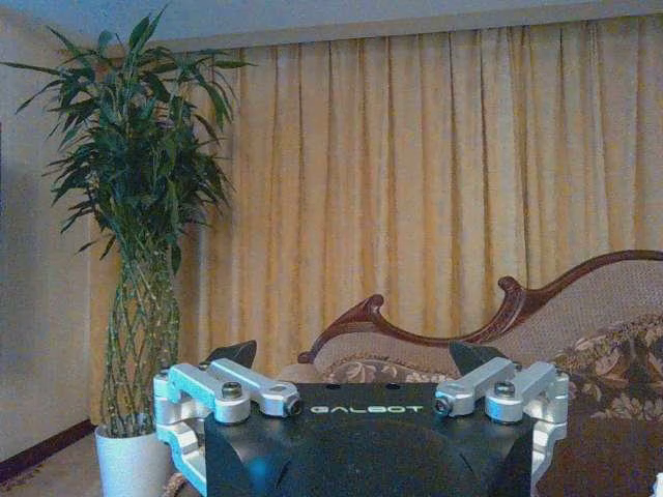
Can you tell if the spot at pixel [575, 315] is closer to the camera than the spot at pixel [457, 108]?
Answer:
yes
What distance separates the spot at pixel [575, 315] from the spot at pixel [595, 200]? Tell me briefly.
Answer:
Looks like 0.89 m.
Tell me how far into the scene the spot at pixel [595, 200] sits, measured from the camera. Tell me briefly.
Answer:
Close to 2.18 m.
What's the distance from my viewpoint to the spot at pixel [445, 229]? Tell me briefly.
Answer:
2.26 m or so.
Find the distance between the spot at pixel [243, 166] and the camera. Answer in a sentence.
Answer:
The depth is 2.44 m.
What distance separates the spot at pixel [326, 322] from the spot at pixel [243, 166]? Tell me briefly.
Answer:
Looks like 1.05 m.
